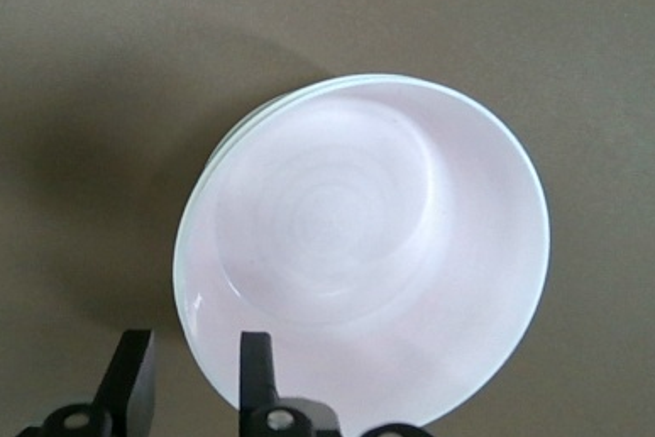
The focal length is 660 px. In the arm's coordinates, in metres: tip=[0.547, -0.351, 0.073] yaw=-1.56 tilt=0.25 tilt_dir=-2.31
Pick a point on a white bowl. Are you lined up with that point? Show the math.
White bowl: pixel (231, 151)
Spot straight below the gripper: (181, 300)
Offset right in the image ≈ 0.020 m
Offset up in the image ≈ 0.039 m
Image right, in the arm's axes = (cos(yaw), sin(yaw)) = (cos(-1.56), sin(-1.56)) = (0.011, -1.000)
Image up, in the arm's axes = (-sin(yaw), cos(yaw)) = (1.000, 0.011)
Move = offset right × image right + offset up × image up = 0.020 × (0.011, -1.000) + 0.039 × (1.000, 0.011) = (0.039, -0.020) m
Target = tip + move = (0.547, -0.351) + (0.039, -0.020) = (0.586, -0.371) m
Distance to move = √(0.039² + (-0.020)²) = 0.044 m
Lined up (within 0.02 m)? 0.044 ≥ 0.02, so no
